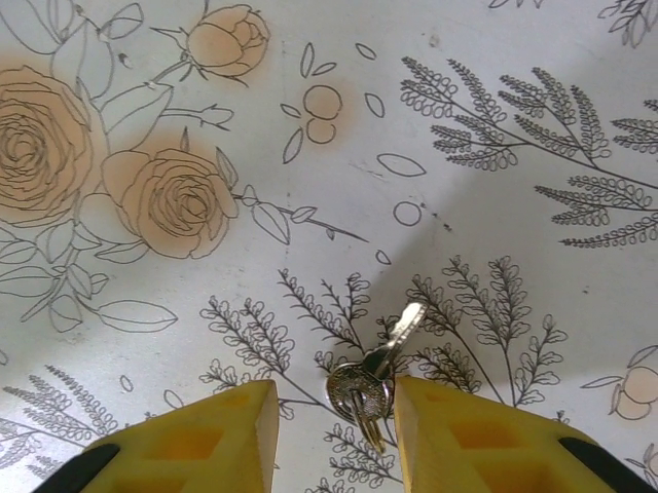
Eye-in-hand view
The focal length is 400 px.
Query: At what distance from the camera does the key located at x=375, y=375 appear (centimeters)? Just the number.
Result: 9.7
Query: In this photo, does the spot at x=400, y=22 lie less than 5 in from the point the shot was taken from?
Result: Yes
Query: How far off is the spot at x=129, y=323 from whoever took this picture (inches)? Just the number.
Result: 4.0
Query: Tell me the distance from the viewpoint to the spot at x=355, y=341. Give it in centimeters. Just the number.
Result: 9.7
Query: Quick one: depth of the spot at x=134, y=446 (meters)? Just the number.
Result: 0.065
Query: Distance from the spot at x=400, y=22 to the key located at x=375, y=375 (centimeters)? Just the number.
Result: 8.2
